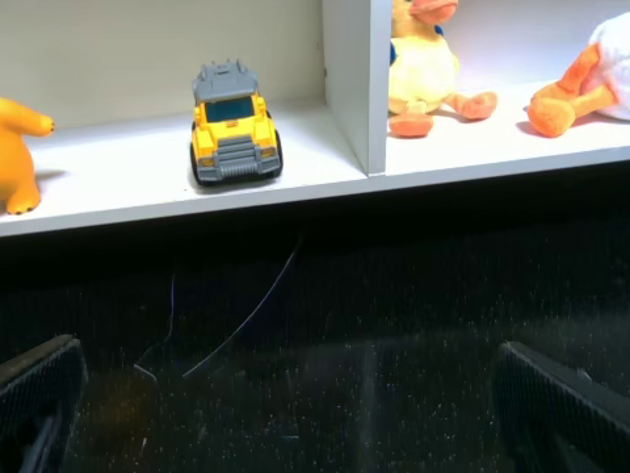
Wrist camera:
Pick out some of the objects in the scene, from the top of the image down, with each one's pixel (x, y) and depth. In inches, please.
yellow duck plush toy: [423, 70]; 12.8 in
yellow toy truck: [234, 134]; 11.1 in

